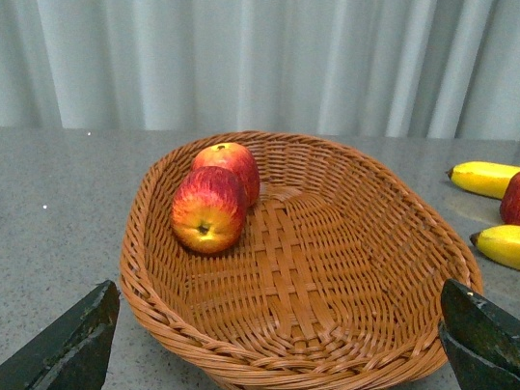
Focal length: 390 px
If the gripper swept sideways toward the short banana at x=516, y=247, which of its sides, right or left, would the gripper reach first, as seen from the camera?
left
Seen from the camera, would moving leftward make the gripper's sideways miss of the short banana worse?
yes
